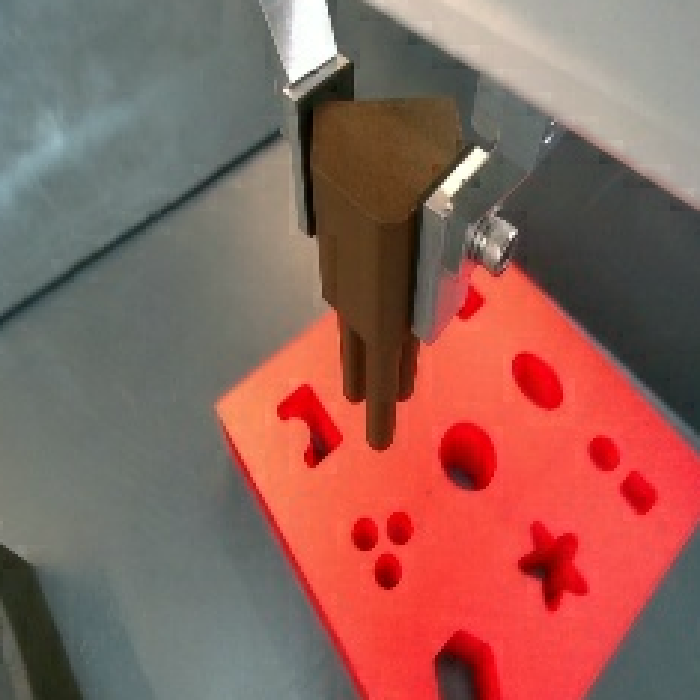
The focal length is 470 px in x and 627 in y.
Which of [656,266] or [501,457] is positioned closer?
[501,457]

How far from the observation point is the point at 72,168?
41.1 centimetres

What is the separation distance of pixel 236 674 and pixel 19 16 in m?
0.429

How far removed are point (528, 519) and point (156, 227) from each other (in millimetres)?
373

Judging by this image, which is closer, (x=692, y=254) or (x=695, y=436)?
(x=692, y=254)

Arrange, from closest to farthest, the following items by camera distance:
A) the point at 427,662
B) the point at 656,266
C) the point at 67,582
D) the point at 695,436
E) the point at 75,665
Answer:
the point at 427,662
the point at 75,665
the point at 67,582
the point at 656,266
the point at 695,436

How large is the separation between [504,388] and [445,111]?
0.704 feet

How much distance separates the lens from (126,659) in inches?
11.12

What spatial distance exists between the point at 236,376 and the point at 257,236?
0.116 metres

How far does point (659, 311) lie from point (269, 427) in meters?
0.285

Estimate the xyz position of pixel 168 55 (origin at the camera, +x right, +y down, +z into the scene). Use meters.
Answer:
(-0.175, -0.213, 0.445)

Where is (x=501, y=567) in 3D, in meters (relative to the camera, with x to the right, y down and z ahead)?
(0.086, 0.092, 0.260)

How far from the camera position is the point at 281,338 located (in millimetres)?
386

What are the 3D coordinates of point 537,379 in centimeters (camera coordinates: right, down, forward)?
(13.4, 1.6, 33.0)

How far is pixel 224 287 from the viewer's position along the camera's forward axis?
40.9 cm

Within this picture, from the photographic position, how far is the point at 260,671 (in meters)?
0.280

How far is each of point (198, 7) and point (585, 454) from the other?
1.500ft

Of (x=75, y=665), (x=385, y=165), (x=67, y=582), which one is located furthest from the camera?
(x=67, y=582)

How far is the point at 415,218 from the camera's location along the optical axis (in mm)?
109

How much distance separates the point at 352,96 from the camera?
0.440 ft

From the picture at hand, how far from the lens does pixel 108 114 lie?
423 mm

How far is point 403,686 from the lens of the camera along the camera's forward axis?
0.234 m
